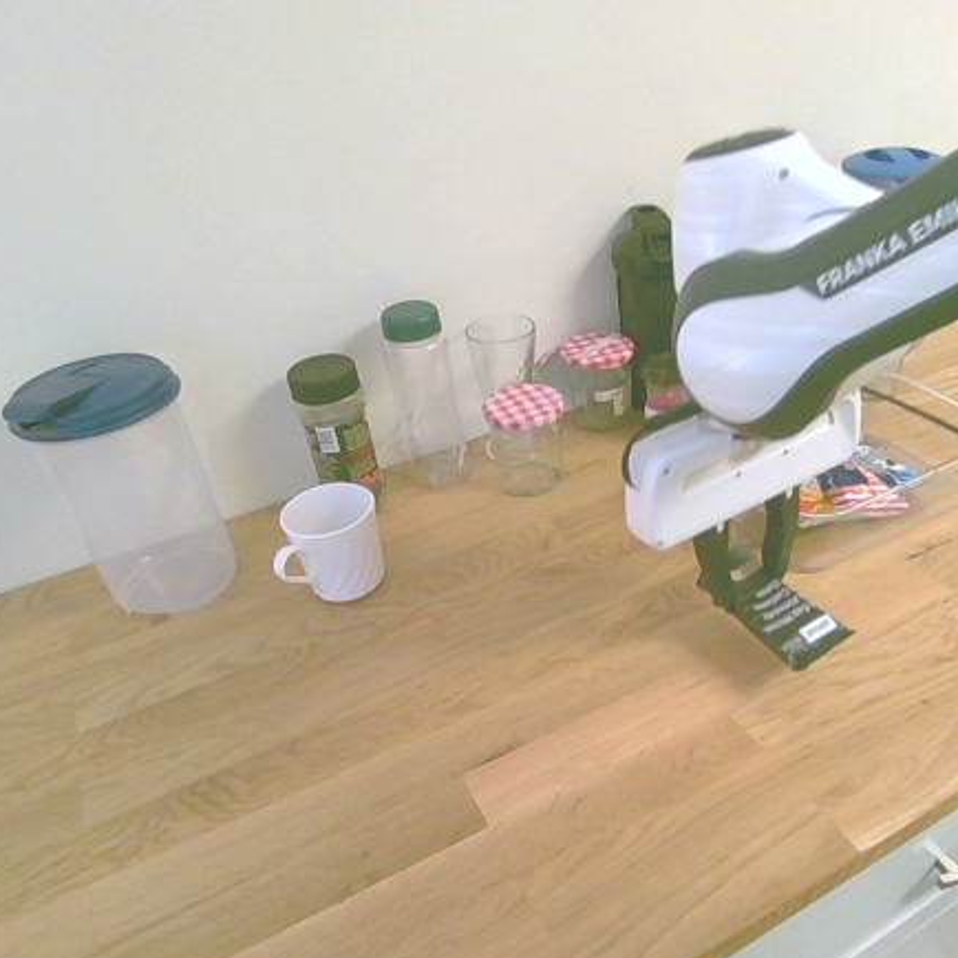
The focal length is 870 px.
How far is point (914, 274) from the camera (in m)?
0.362
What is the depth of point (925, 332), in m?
0.374
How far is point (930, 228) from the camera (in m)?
0.349
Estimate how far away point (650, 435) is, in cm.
57.5
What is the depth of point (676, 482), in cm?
58.9
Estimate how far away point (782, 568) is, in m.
0.704
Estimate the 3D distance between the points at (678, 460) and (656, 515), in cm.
4.1
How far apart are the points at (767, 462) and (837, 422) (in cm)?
7.0
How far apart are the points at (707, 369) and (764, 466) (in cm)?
20.2
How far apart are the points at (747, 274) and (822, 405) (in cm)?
7.3
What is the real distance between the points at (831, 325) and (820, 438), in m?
0.261
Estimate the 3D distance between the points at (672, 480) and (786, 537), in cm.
15.1
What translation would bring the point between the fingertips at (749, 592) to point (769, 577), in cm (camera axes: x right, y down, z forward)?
1.8, -1.2, 0.6
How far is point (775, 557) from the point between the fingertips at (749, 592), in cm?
3.8
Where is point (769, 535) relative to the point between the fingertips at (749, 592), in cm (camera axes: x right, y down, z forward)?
1.3, -4.7, -1.8
